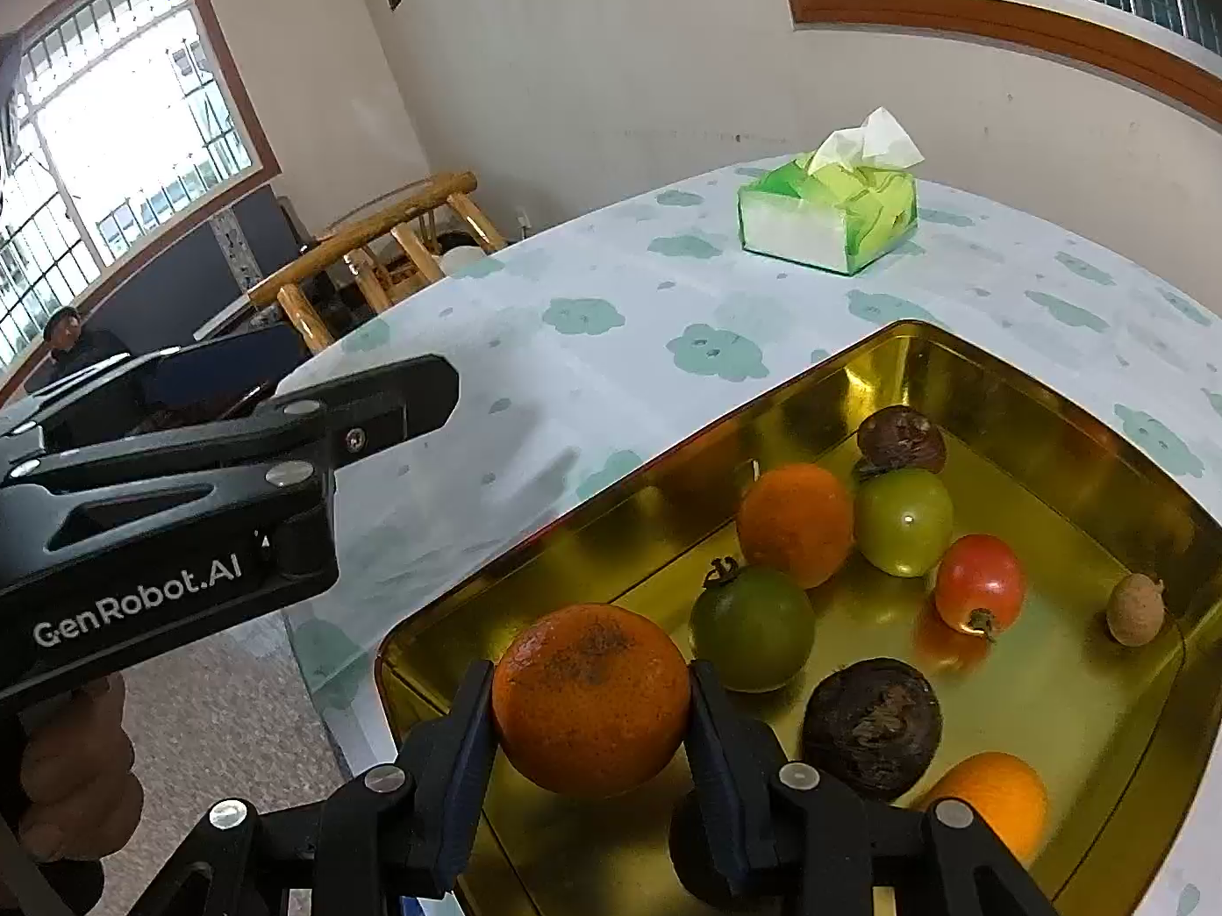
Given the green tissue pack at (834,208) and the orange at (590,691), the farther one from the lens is the green tissue pack.
